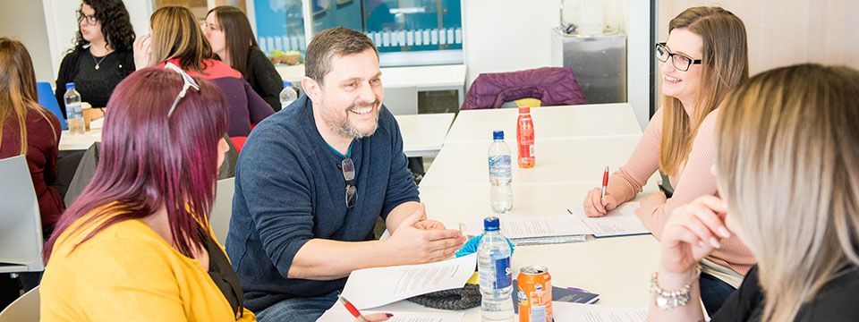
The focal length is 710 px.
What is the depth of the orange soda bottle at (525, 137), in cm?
279.1
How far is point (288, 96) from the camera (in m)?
4.215
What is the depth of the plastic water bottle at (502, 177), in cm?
238.3
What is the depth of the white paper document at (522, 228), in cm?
203.7
